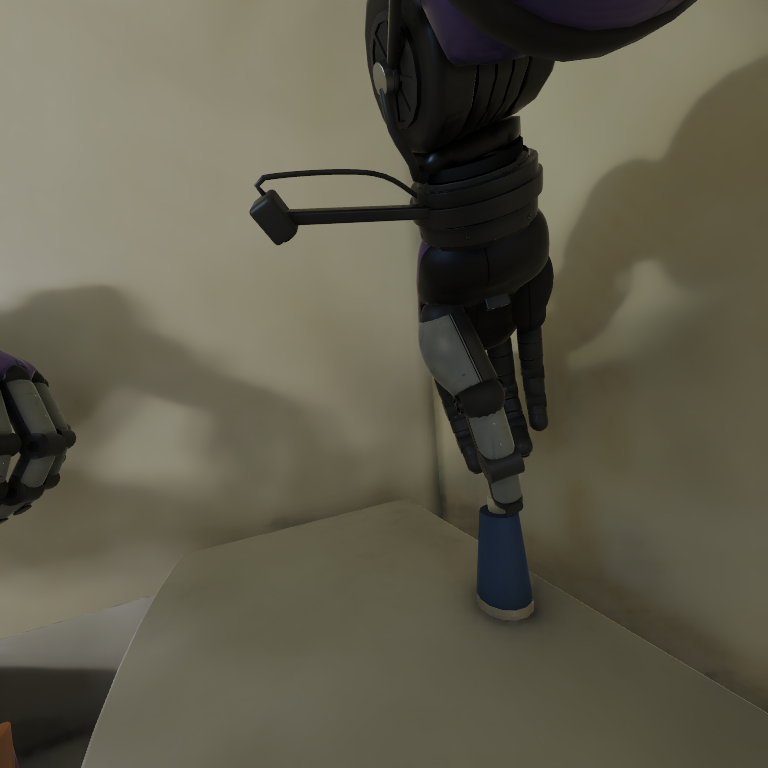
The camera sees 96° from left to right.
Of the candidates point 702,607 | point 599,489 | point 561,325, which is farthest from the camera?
point 561,325

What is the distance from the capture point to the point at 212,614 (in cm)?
38.5

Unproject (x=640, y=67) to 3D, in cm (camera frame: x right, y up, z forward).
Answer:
(24.7, 30.4, 33.0)

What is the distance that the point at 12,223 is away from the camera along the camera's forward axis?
0.562m

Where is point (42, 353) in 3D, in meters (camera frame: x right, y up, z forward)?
(-0.571, 0.051, 0.574)

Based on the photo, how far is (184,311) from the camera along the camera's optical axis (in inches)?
25.23

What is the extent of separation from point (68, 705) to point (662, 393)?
2.635 feet

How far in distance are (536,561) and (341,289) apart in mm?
609

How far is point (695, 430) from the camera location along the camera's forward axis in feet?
1.021

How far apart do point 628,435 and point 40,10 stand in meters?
1.095

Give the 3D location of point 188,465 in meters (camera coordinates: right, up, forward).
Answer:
(-0.366, -0.153, 0.644)

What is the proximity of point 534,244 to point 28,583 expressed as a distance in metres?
0.880

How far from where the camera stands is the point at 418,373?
0.793m

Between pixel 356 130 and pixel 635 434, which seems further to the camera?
pixel 356 130

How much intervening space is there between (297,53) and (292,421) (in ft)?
2.476

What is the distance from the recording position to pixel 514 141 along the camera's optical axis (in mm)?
235

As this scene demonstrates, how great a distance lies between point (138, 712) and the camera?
0.897ft

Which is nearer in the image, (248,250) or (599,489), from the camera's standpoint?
(599,489)

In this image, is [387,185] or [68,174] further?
[387,185]

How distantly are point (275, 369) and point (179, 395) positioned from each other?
0.582 ft

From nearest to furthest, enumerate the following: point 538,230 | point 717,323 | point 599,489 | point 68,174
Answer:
1. point 538,230
2. point 717,323
3. point 599,489
4. point 68,174

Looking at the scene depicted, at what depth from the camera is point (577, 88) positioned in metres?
0.395

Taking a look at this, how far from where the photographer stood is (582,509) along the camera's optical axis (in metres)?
0.434
